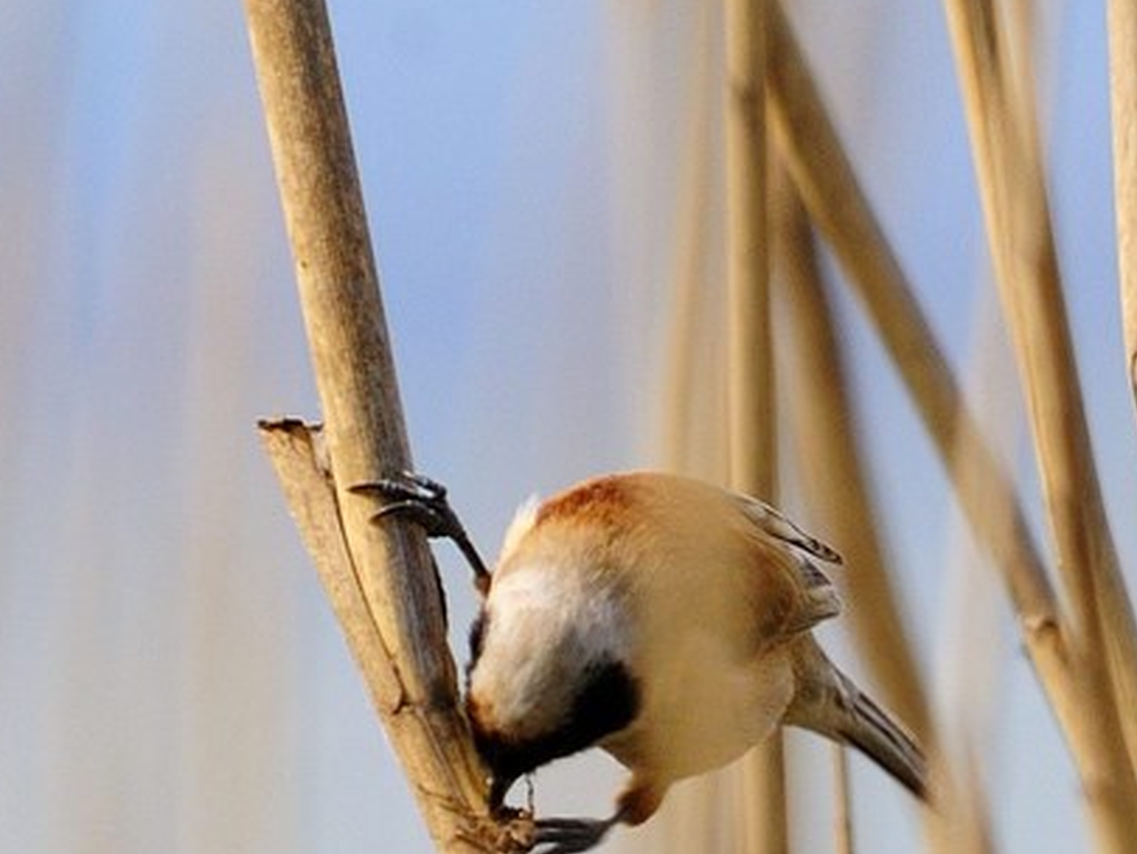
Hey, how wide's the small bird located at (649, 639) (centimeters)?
approximately 5.1 cm
